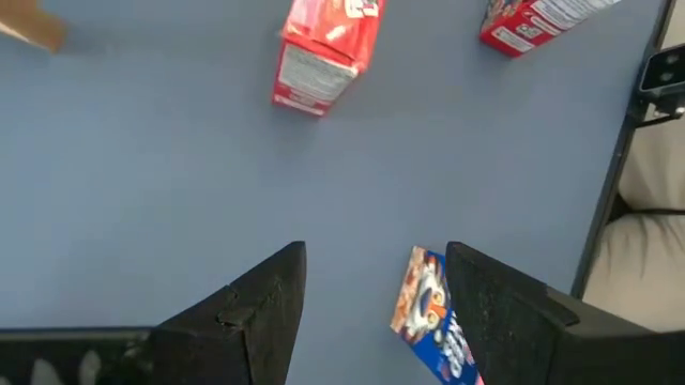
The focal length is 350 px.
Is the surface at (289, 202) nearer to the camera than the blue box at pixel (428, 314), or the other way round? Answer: the blue box at pixel (428, 314)
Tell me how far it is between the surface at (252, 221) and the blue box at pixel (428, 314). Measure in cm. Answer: 14.6 centimeters
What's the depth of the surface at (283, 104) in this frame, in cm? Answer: 26.3 centimeters
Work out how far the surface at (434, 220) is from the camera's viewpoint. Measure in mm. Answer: 302 millimeters
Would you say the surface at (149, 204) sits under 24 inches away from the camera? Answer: yes
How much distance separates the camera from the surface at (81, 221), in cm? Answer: 24.1 centimeters
